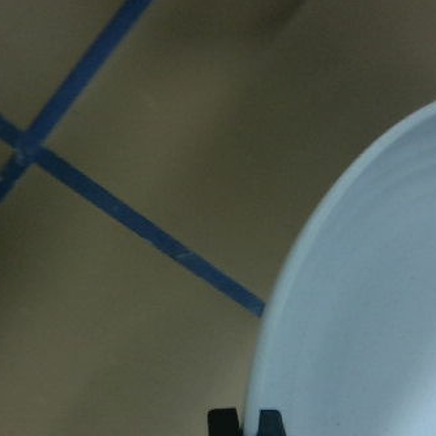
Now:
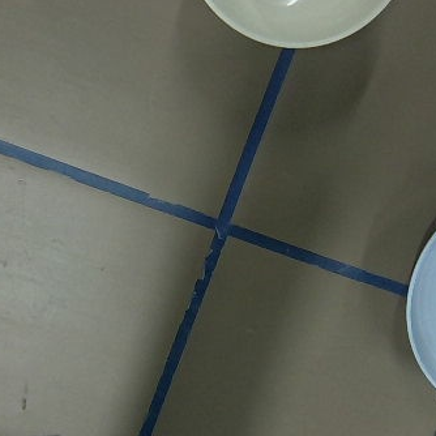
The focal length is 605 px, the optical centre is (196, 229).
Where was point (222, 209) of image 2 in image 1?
[35, 120]
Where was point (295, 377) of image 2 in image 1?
[76, 387]
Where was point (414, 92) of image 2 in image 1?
[352, 40]
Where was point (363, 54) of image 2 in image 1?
out of view
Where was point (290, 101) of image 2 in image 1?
out of view
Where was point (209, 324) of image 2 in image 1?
out of view
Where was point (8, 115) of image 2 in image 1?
out of view
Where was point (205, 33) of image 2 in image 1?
out of view
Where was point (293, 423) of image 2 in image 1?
out of view
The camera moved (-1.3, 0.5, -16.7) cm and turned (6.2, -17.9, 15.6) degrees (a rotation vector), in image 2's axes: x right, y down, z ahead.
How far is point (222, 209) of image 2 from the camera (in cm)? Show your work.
Match in image 1: (35, 120)
Lens distortion: small
Corrected for the turn = (35, 120) rotated by (-6.2, 17.9, -15.6) degrees = (213, 209)
Shift in x = 213 - 222 = -9 px, too small to triangulate
Depth ≈ 47.9 cm
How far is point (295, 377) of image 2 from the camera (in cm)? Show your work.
Match in image 1: (76, 387)
Lens distortion: small
Corrected for the turn = (76, 387) rotated by (-6.2, 17.9, -15.6) degrees = (322, 460)
Shift in y = 460 - 377 = 83 px
Pixels from centre = 460 - 229 = 231 px
Depth = (focal length · move down - pixels from centre · move ahead) / shift = (605 · 0.5 - 231 · (-16.7)) / 83 = (302.5 - (-3857.7)) / 83 = 4160.2 / 83 = 50.1 cm
